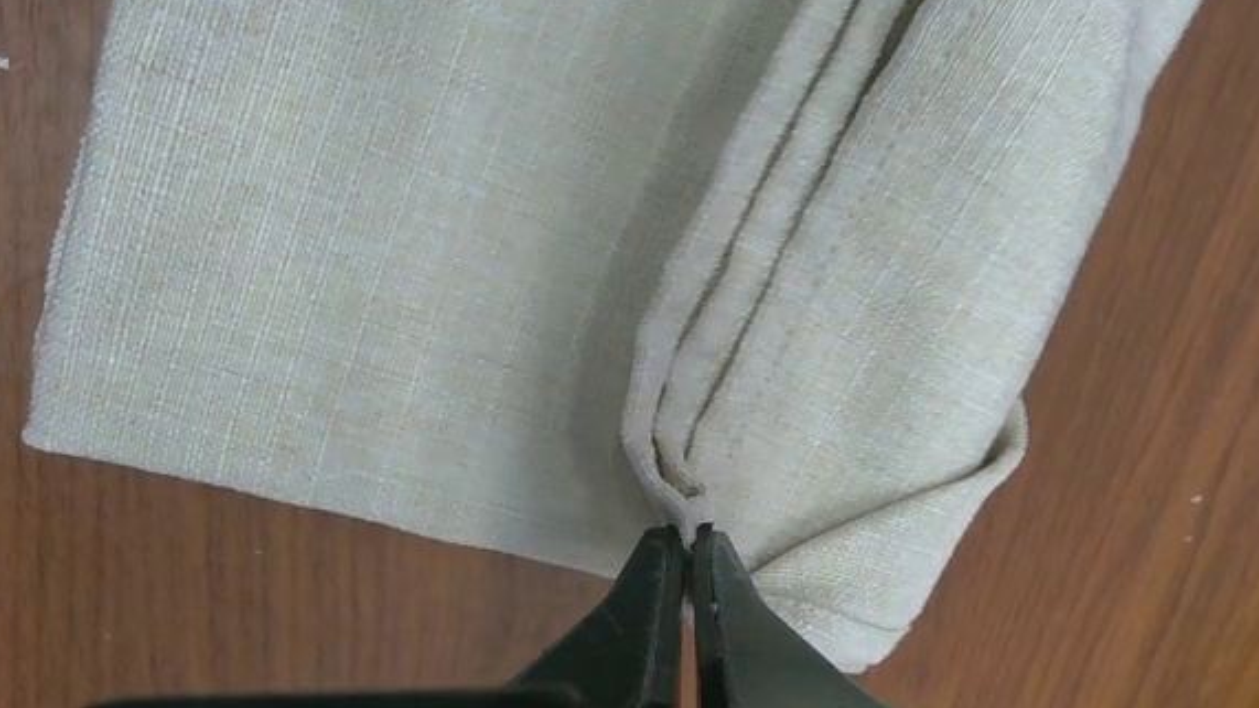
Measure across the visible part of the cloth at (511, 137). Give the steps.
Real size ≈ 16.0 cm
Endpoints: (110, 28), (1063, 288)
Size in the image = √((1063 − 110)² + (288 − 28)²) = 988 px
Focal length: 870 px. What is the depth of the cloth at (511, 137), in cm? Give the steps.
Depth = focal length × real size ÷ size in the image = 870 × 16.0 ÷ 988 = 14.1 cm
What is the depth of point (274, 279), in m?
0.149
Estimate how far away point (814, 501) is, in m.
0.157
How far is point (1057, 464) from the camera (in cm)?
21.1
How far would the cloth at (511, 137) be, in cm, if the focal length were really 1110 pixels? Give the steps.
Depth = focal length × real size ÷ size in the image = 1110 × 16.0 ÷ 988 = 18.0 cm
